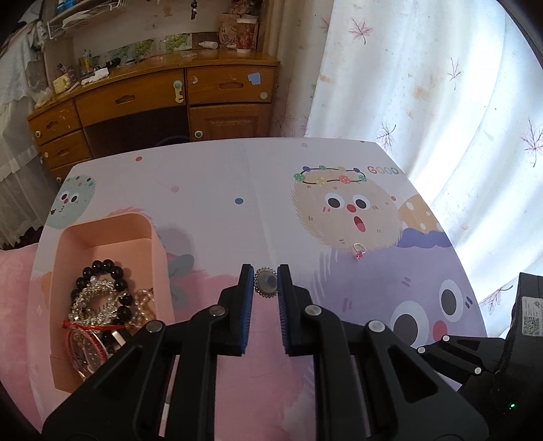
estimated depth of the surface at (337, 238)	0.242 meters
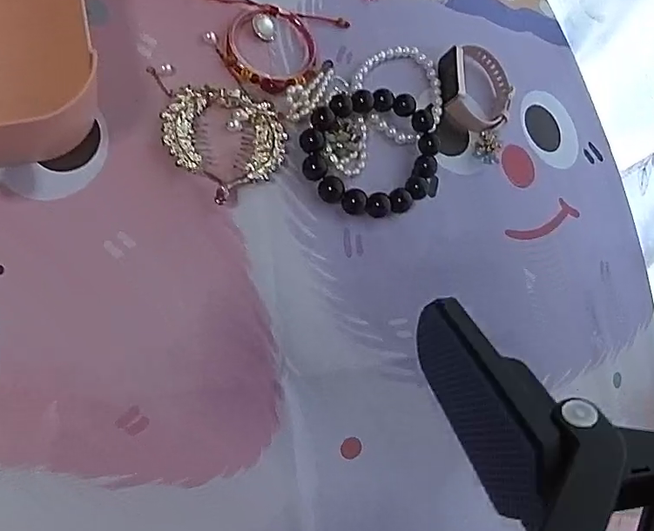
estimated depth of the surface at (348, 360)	0.300 meters
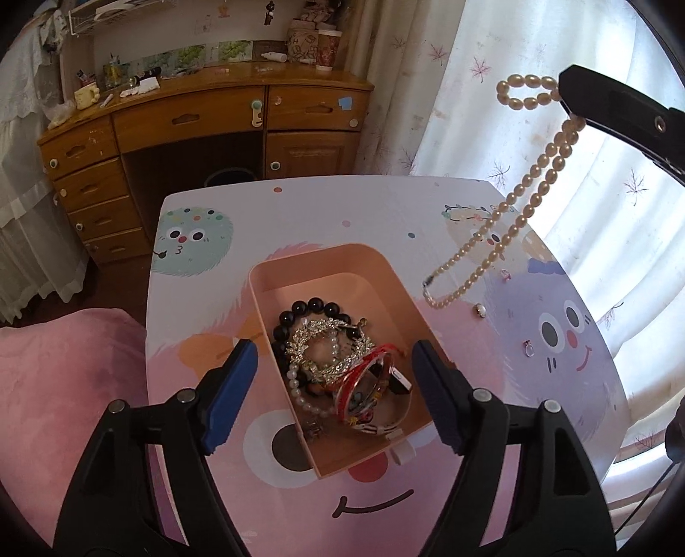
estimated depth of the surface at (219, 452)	0.157 meters
